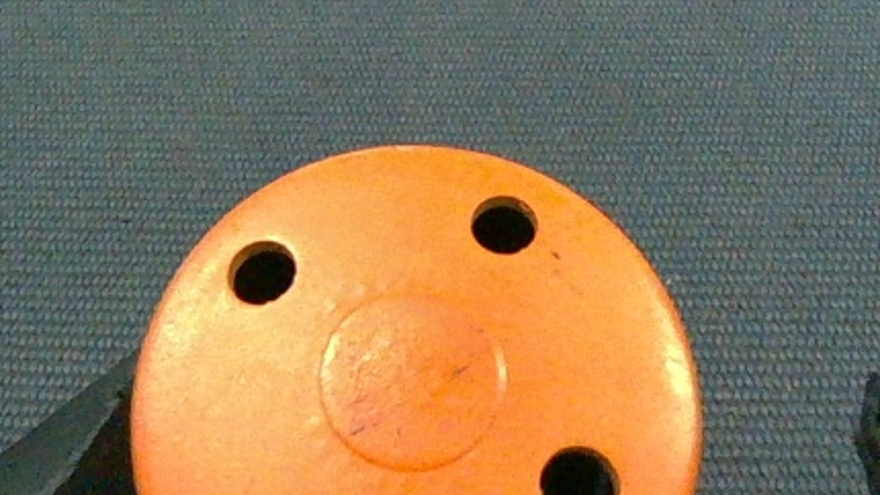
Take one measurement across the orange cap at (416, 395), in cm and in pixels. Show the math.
Real span ≈ 4.9 cm
Opposite edges: (134, 395), (698, 395)
Apparent span = 698 - 134 = 564 px
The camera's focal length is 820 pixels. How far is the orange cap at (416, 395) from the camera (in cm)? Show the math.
Depth = focal length × real span / apparent span = 820 × 4.9 / 564 = 7.1 cm
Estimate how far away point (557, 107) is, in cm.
17.7
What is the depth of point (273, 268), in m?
0.079
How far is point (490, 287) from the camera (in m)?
0.073
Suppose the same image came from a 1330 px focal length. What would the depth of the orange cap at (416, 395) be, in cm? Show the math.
Depth = focal length × real span / apparent span = 1330 × 4.9 / 564 = 11.6 cm
